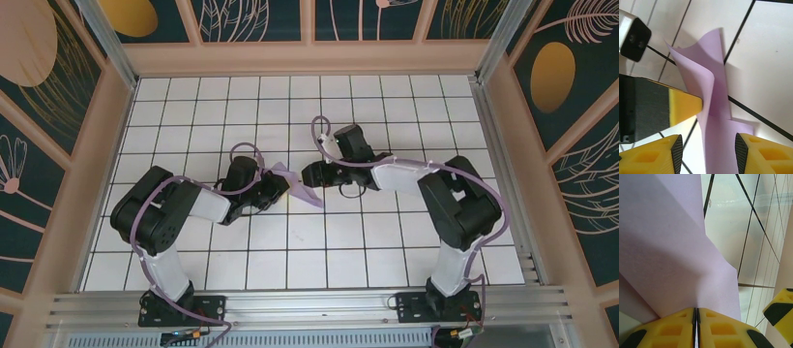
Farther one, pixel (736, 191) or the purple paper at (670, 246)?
pixel (736, 191)
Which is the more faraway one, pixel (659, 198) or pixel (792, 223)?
pixel (792, 223)
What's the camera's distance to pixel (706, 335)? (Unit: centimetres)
6.0 centimeters
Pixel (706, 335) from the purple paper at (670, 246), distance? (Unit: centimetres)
4.6 centimeters
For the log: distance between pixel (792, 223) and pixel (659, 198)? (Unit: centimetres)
76.1 centimeters
